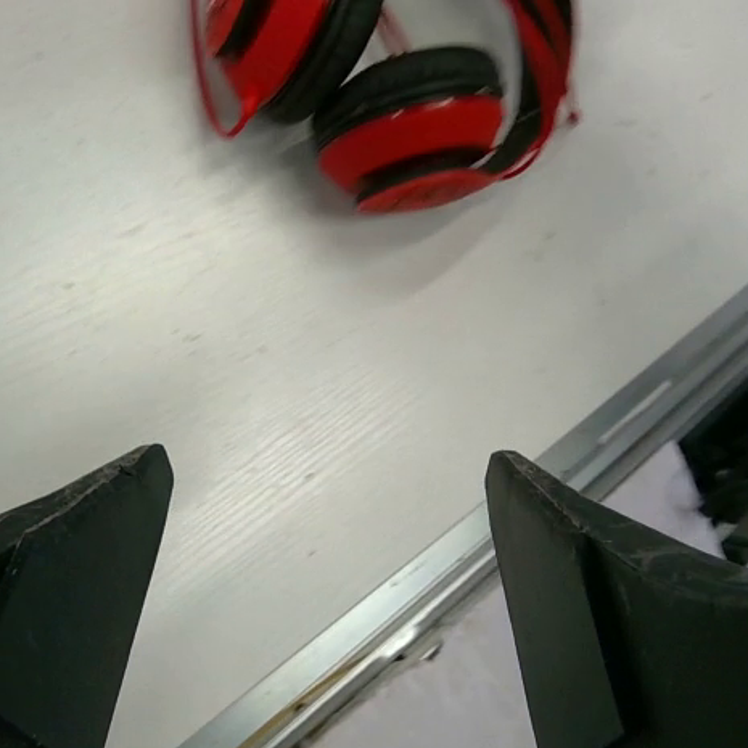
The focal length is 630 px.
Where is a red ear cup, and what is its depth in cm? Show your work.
Pixel: (430, 103)
Edge pixels: (315, 140), (502, 93)
Apparent size = sqrt((502 - 315)^2 + (140 - 93)^2) = 193 px
Real size ≈ 8.0 cm
Distance = focal length * real size / apparent size = 630 * 8.0 / 193 = 26.1 cm
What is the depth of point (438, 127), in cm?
25.2
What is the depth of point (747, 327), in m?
0.446
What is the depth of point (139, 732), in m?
0.276
